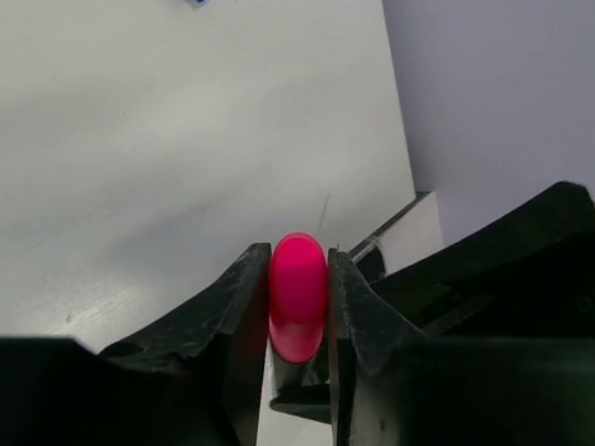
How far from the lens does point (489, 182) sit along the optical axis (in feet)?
2.466

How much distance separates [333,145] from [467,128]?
246 millimetres

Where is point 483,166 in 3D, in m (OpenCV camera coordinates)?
(0.282, -0.085, 0.747)

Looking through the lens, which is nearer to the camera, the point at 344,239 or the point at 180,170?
the point at 180,170

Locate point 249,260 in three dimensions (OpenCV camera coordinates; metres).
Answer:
(-0.012, 0.009, 0.128)

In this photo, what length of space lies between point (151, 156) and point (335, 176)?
0.262 m

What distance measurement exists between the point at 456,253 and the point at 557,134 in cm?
58.4

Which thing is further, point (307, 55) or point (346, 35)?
point (346, 35)

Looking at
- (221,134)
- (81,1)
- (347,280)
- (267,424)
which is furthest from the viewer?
(221,134)

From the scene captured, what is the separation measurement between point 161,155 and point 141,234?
69mm

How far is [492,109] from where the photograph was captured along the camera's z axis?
70.3cm

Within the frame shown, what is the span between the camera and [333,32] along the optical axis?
24.01 inches

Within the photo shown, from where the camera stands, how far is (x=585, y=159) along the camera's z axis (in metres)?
0.654

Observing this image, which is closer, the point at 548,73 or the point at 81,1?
the point at 81,1

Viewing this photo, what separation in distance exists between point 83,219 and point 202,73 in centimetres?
17.2

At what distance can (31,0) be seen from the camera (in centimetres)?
34.5

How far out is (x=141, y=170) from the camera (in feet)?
1.365

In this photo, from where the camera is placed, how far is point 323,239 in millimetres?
609

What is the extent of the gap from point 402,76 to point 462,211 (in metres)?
0.236

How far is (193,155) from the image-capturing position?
1.497 feet

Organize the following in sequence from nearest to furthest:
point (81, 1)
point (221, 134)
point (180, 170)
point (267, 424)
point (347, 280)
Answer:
point (267, 424)
point (347, 280)
point (81, 1)
point (180, 170)
point (221, 134)

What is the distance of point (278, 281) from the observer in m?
0.113

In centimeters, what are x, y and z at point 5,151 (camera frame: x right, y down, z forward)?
(-19.5, -4.8, 33.9)
